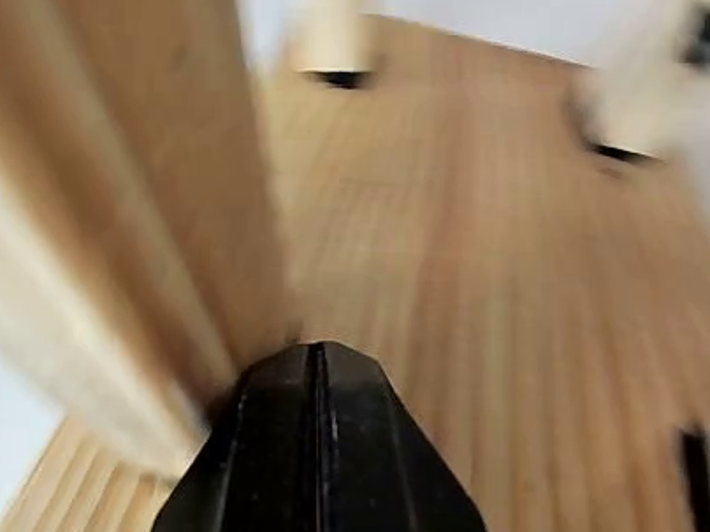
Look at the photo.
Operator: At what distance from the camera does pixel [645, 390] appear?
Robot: Roughly 13.9 centimeters
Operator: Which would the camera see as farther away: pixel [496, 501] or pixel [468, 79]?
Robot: Pixel [468, 79]
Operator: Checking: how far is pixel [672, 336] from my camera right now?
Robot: Roughly 16.3 centimeters
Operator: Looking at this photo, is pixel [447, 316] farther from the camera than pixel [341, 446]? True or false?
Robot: True
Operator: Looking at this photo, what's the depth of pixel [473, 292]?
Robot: Roughly 15.3 centimeters
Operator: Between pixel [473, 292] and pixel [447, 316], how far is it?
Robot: Roughly 1.3 centimeters
